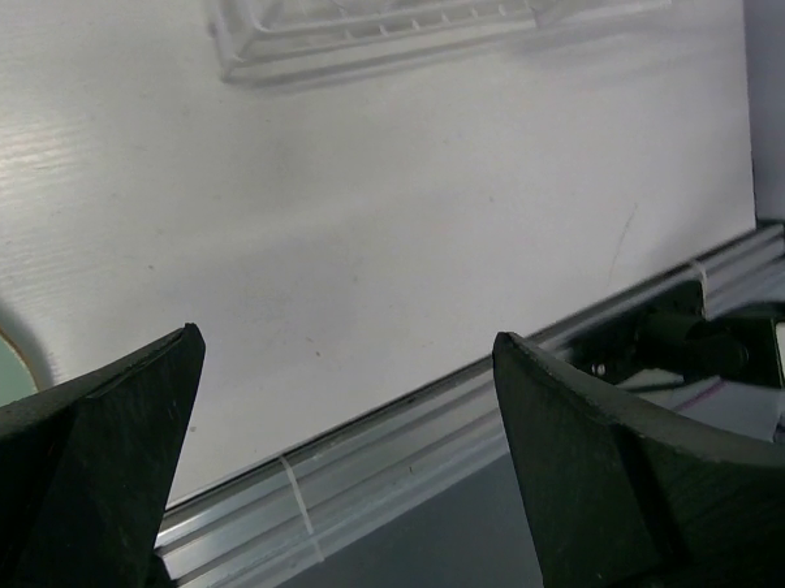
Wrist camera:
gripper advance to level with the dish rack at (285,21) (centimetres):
28.5
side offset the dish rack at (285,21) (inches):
left: 2.2
